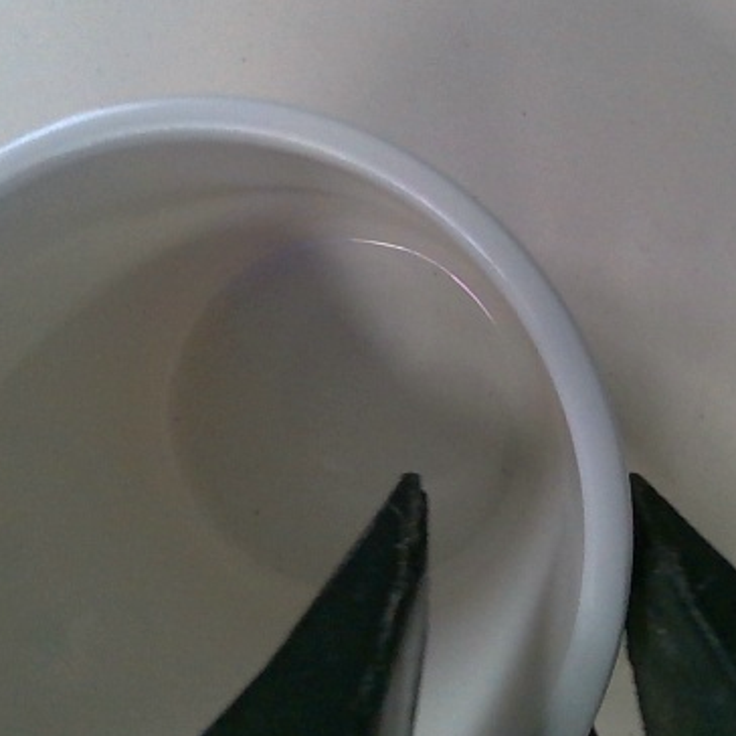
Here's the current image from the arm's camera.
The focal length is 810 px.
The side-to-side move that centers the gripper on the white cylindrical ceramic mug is 0.070 m to the left.
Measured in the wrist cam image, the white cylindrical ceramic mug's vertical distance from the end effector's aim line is 0.004 m up.
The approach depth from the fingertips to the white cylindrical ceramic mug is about 0.023 m.
